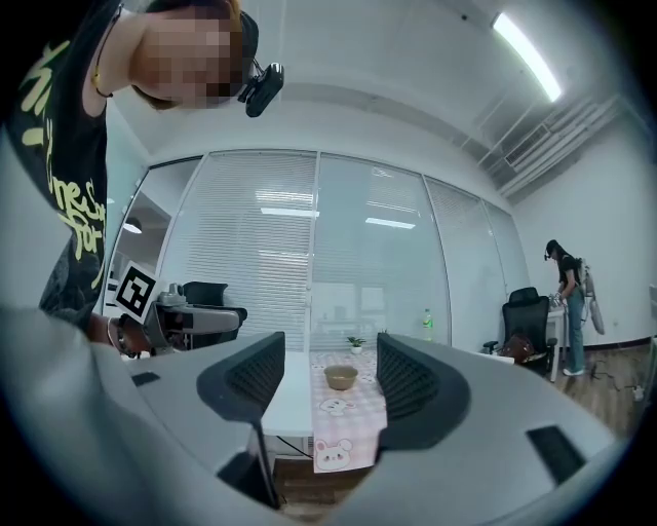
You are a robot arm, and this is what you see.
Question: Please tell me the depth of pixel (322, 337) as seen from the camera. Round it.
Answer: 33 in.

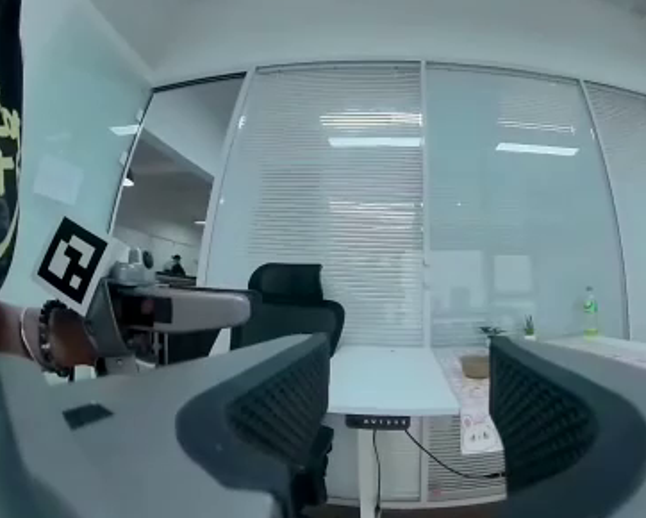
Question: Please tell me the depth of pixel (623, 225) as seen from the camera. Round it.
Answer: 33 in.

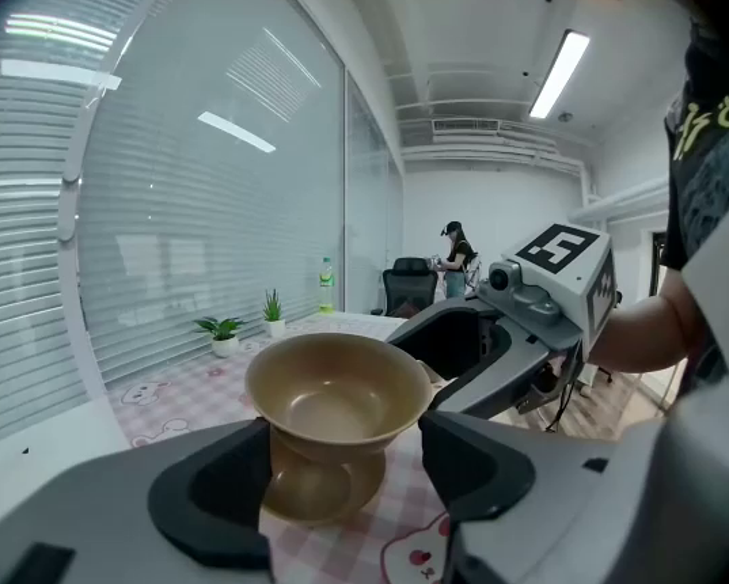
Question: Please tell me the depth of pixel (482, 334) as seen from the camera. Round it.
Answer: 7 in.

